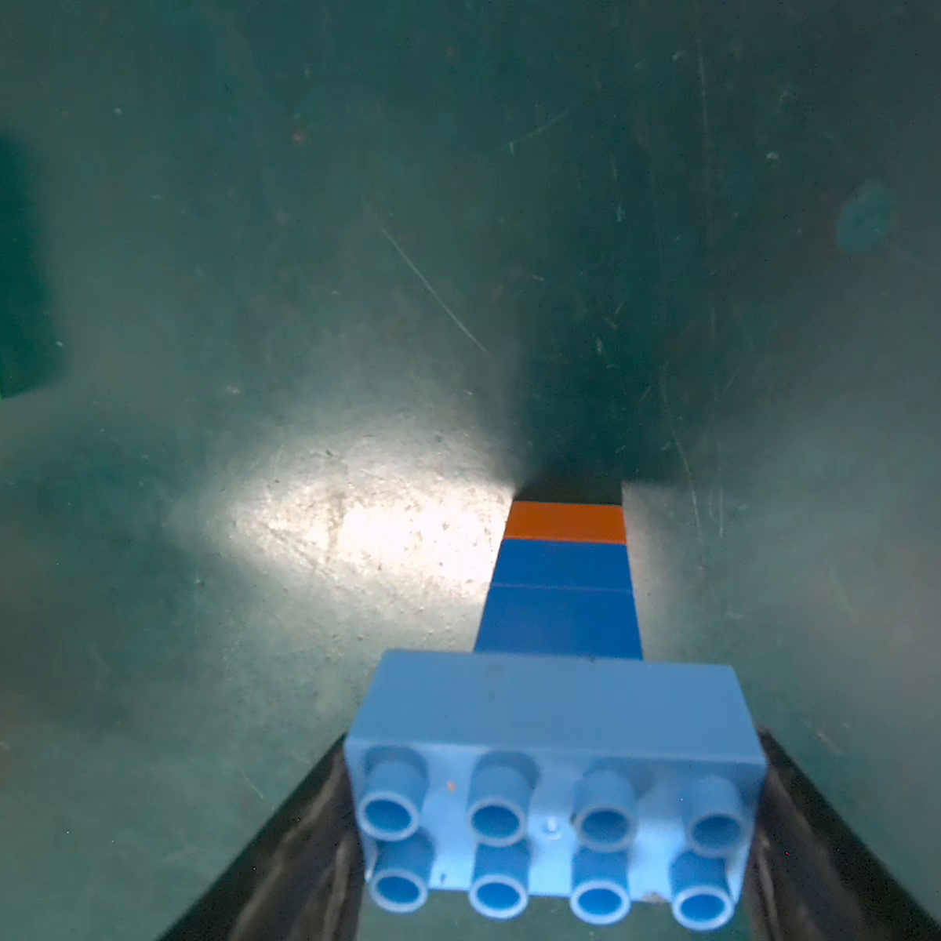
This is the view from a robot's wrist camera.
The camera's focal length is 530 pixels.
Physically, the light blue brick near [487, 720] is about 59 millimeters in length.
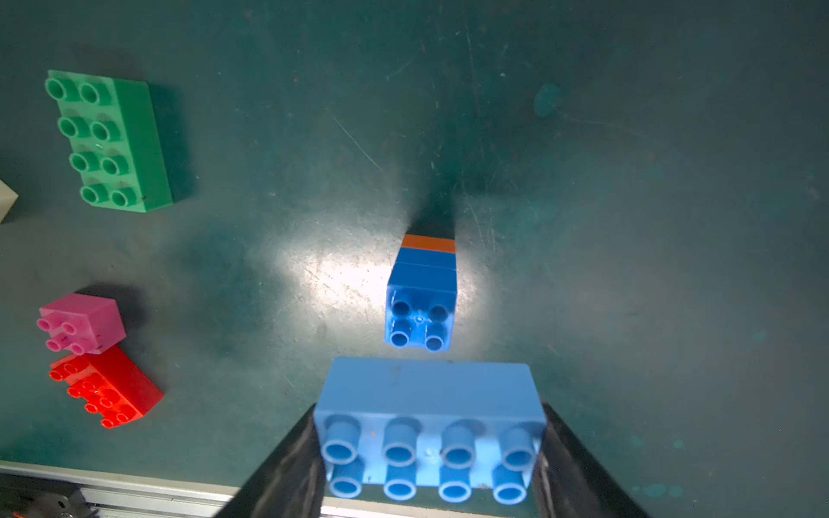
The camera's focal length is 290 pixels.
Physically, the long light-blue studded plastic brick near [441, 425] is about 63 millimeters in length.
